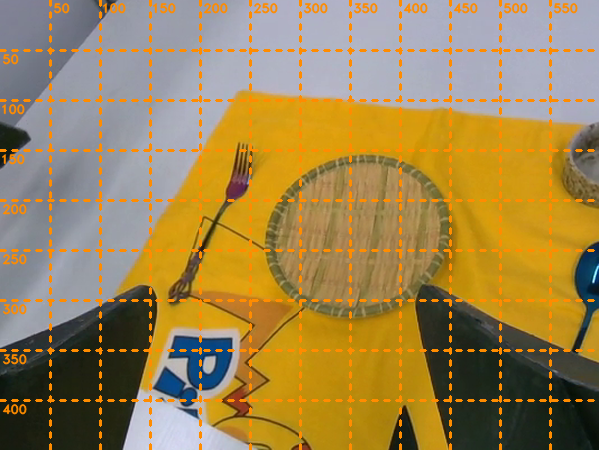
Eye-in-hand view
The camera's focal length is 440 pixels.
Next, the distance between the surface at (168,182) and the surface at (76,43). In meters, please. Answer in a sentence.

As the crow flies, the surface at (168,182) to the surface at (76,43) is 0.514m.

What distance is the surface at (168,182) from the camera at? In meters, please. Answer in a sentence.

The depth of the surface at (168,182) is 0.560m.

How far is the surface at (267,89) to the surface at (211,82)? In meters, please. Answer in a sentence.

The segment joining the surface at (267,89) and the surface at (211,82) has a length of 0.097m.

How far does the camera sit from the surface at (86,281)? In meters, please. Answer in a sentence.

The surface at (86,281) sits 0.516m from the camera.

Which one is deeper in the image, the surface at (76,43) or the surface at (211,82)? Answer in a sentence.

Of the surface at (211,82) and the surface at (76,43), the one with the larger depth is the surface at (76,43).

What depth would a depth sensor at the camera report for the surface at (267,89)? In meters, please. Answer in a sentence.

The camera sees the surface at (267,89) at a depth of 0.595m.

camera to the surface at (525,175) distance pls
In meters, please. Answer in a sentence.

Along the camera's viewing axis, the surface at (525,175) is 0.424m out.

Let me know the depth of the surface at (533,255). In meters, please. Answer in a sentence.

The distance between the lens and the surface at (533,255) is 0.383m.

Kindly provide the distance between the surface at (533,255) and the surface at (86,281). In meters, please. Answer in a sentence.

Between the surface at (533,255) and the surface at (86,281), the distance is 0.478m.

